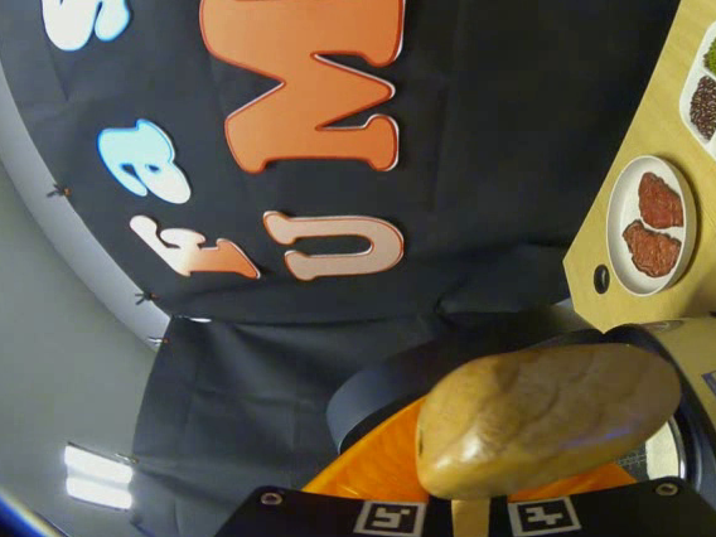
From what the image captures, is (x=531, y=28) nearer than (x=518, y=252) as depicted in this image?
Yes

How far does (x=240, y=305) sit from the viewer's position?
4.181ft

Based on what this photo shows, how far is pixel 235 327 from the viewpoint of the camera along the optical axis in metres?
1.351

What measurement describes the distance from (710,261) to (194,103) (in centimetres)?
85.3

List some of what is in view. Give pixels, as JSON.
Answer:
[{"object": "wooden spoon", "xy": [546, 417]}]

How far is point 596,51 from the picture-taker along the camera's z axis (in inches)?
17.00

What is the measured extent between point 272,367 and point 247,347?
0.399 feet

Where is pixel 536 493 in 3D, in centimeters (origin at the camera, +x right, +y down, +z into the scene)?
(3.9, 6.7, 8.0)

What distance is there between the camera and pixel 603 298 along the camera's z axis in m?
0.700

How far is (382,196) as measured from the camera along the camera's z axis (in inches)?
30.77

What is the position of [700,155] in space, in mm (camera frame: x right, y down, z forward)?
(428, -151, 354)

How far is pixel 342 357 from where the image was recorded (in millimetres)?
1184

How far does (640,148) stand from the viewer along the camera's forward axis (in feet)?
1.684

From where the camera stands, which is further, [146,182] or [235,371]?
[235,371]

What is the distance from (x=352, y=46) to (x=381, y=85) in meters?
0.086

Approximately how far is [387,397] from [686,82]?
1.763 feet

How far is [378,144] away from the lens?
0.662m

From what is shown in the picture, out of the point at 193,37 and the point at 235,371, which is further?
the point at 235,371
